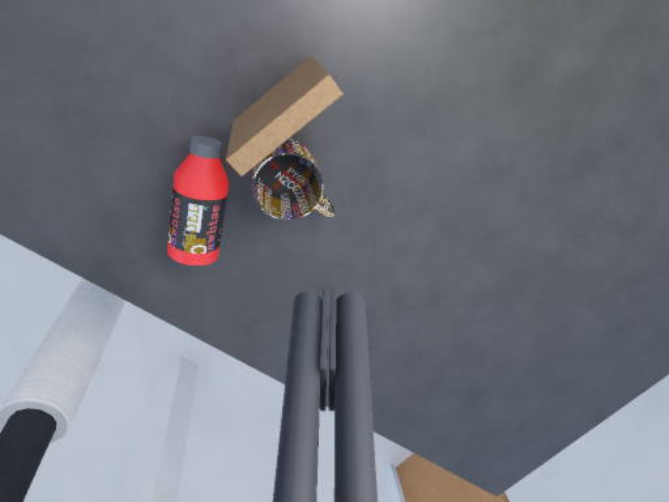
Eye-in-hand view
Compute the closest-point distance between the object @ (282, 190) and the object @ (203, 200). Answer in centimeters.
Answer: roughly 3 cm
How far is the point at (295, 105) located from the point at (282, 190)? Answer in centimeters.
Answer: roughly 18 cm
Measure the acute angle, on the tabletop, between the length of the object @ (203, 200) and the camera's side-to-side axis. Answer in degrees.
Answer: roughly 76°
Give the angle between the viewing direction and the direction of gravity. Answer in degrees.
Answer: roughly 30°
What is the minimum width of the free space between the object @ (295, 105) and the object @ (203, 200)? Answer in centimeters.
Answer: roughly 2 cm
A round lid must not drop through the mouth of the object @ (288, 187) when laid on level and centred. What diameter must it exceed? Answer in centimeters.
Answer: roughly 7 cm
